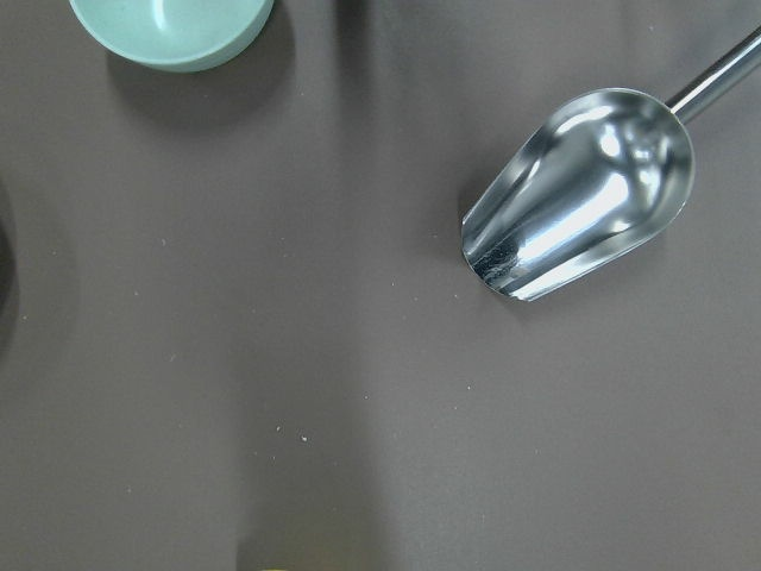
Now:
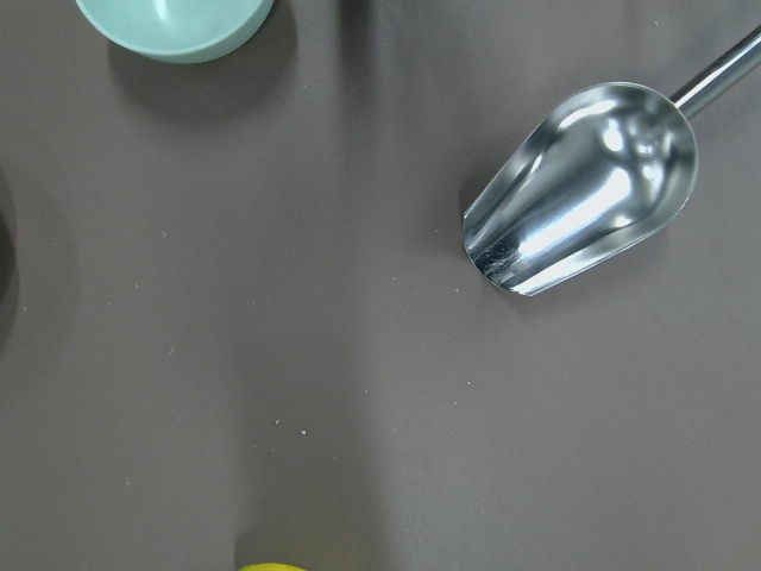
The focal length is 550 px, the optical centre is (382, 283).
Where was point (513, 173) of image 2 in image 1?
[511, 178]
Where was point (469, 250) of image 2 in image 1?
[468, 256]
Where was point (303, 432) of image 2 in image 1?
[304, 438]
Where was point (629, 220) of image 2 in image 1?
[627, 225]
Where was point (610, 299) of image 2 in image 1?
[609, 303]
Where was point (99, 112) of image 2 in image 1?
[98, 121]
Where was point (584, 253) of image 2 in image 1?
[582, 258]
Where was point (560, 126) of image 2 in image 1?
[558, 132]
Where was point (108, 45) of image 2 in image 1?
[107, 55]
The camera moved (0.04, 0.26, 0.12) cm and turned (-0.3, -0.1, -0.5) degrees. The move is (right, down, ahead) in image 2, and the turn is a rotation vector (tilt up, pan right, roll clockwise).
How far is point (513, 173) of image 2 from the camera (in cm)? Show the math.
Same point in image 1: (511, 178)
Lens distortion: small
Without the rotation = (511, 178) rotated by (0.3, 0.1, 0.5) degrees = (513, 176)
Shift in y = 176 - 173 = 3 px, too small to triangulate
Depth: about 35.0 cm
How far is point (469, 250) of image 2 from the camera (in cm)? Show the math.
Same point in image 1: (468, 256)
Lens distortion: small
Without the rotation = (468, 256) rotated by (0.3, 0.1, 0.5) degrees = (469, 254)
Shift in y = 254 - 250 = 4 px, too small to triangulate
Depth: about 37.0 cm
